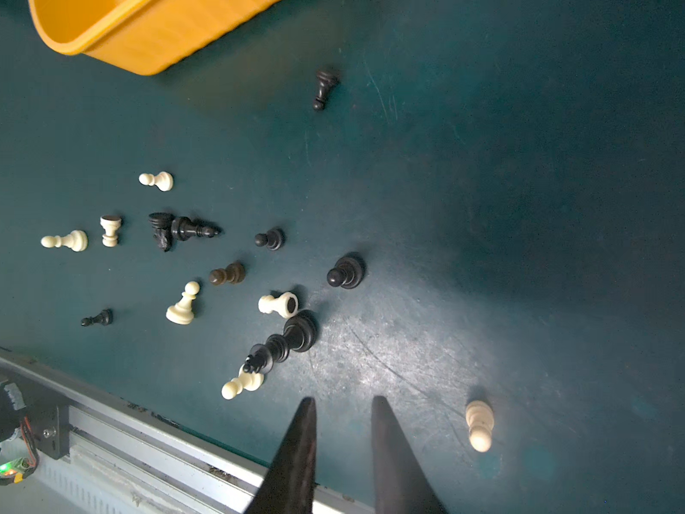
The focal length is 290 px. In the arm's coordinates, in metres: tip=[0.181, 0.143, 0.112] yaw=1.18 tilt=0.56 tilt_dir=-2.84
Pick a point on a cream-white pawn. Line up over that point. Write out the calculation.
Cream-white pawn: at (76, 241)
Where the gripper would land: (396, 326)
Error right in the image ≈ -0.340 m
Error up in the image ≈ 0.051 m
Image right, in the arm's axes = (cos(yaw), sin(yaw)) = (cos(1.18), sin(1.18)) = (0.381, 0.925)
Image up, in the arm's axes = (-sin(yaw), cos(yaw)) = (-0.925, 0.381)
Move = error right * image right + error up * image up = -0.340 * (0.381, 0.925) + 0.051 * (-0.925, 0.381) = (-0.177, -0.295) m
Target = tip + move = (0.181, 0.143) + (-0.177, -0.295) = (0.004, -0.152) m
Distance to move = sqrt((-0.177)^2 + (-0.295)^2) = 0.344 m
Lined up to begin with (within 0.02 m)? 0.344 >= 0.02, so no
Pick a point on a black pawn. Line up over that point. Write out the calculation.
Black pawn: at (344, 275)
Where the gripper would land: (396, 326)
Error right in the image ≈ -0.029 m
Error up in the image ≈ 0.033 m
Image right, in the arm's axes = (cos(yaw), sin(yaw)) = (cos(1.18), sin(1.18)) = (0.381, 0.925)
Image up, in the arm's axes = (-sin(yaw), cos(yaw)) = (-0.925, 0.381)
Move = error right * image right + error up * image up = -0.029 * (0.381, 0.925) + 0.033 * (-0.925, 0.381) = (-0.042, -0.014) m
Target = tip + move = (0.181, 0.143) + (-0.042, -0.014) = (0.139, 0.129) m
Distance to move = sqrt((-0.042)^2 + (-0.014)^2) = 0.044 m
Lined up to begin with (within 0.02 m)? 0.044 >= 0.02, so no
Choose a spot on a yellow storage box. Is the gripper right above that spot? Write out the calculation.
Yellow storage box: at (139, 34)
Where the gripper would land: (396, 326)
Error right in the image ≈ -0.174 m
Error up in the image ≈ 0.189 m
Image right, in the arm's axes = (cos(yaw), sin(yaw)) = (cos(1.18), sin(1.18)) = (0.381, 0.925)
Image up, in the arm's axes = (-sin(yaw), cos(yaw)) = (-0.925, 0.381)
Move = error right * image right + error up * image up = -0.174 * (0.381, 0.925) + 0.189 * (-0.925, 0.381) = (-0.241, -0.089) m
Target = tip + move = (0.181, 0.143) + (-0.241, -0.089) = (-0.060, 0.054) m
Distance to move = sqrt((-0.241)^2 + (-0.089)^2) = 0.257 m
Lined up (within 0.02 m)? 0.257 >= 0.02, so no
